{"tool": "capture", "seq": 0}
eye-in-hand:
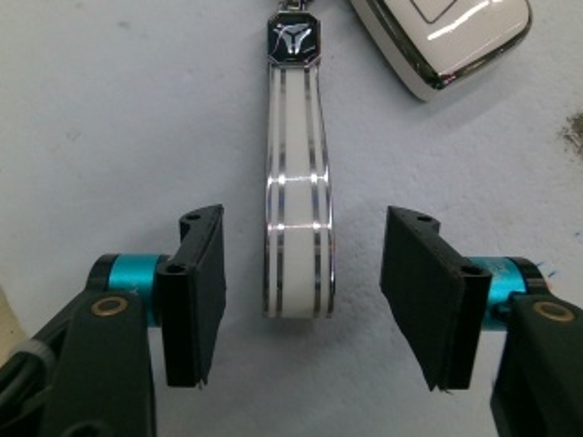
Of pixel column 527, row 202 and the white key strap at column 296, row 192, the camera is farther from pixel column 527, row 202.
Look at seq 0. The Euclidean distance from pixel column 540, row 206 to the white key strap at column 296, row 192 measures 8.0 cm.
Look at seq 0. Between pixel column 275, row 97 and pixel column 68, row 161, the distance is 6.8 cm.
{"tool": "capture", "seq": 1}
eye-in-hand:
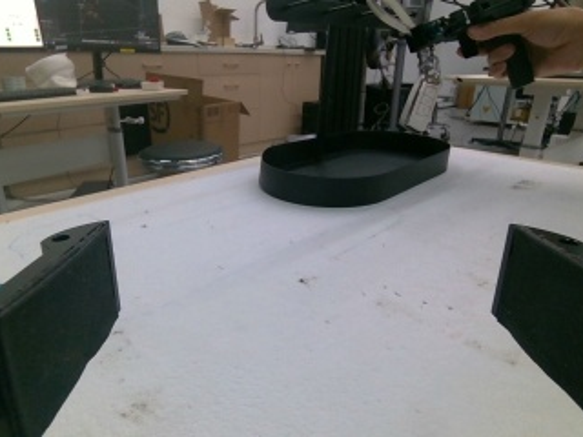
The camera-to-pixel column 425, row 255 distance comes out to 30.2 cm.
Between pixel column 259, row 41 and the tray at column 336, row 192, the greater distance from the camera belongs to pixel column 259, row 41.
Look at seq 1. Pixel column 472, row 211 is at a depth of 39.0 cm.
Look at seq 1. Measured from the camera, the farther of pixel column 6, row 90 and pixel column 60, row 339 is pixel column 6, row 90.
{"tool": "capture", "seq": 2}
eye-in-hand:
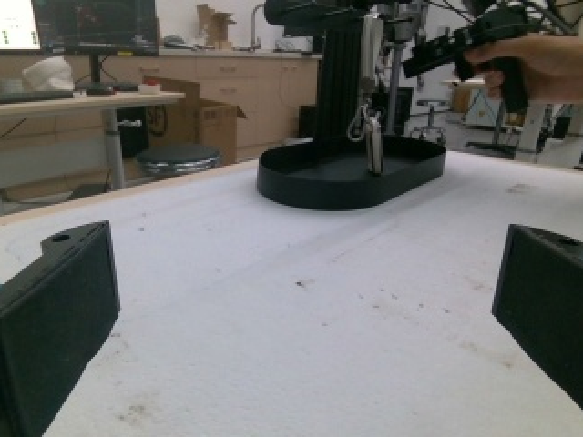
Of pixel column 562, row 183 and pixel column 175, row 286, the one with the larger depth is pixel column 562, row 183.
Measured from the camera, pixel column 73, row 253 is 7.3 cm away.
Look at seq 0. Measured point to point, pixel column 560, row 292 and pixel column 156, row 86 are 14.1 cm apart.
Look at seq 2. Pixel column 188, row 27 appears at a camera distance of 292.4 cm.
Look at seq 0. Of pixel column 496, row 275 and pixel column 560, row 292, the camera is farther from pixel column 560, row 292.
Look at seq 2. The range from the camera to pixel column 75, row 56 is 186.0 cm.
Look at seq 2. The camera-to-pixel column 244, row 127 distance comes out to 318.5 cm.
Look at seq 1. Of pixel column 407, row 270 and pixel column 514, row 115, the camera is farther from pixel column 514, row 115.
